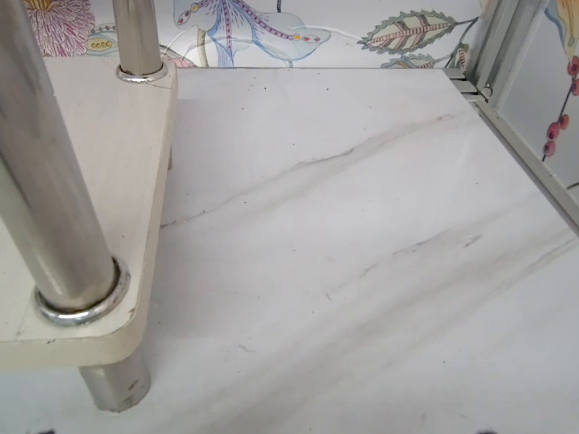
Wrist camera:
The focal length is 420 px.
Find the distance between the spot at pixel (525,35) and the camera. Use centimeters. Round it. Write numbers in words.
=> forty-four centimetres
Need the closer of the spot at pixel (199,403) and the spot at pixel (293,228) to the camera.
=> the spot at pixel (199,403)
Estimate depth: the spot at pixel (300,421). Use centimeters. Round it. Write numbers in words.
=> eighteen centimetres
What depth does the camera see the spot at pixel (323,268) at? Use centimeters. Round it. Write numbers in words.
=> twenty-four centimetres
